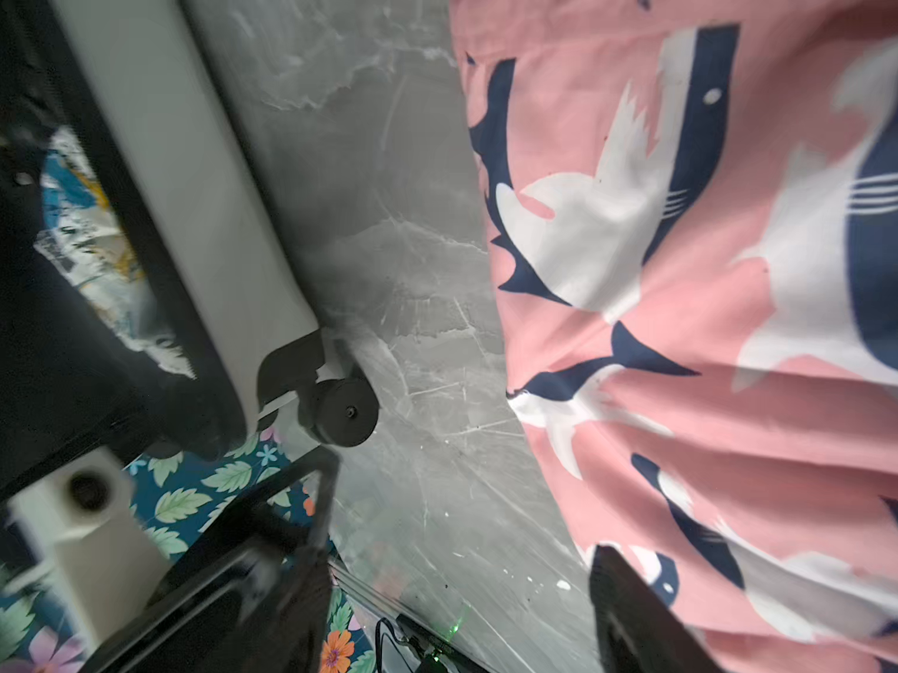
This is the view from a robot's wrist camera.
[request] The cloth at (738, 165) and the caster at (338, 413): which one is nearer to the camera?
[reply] the cloth
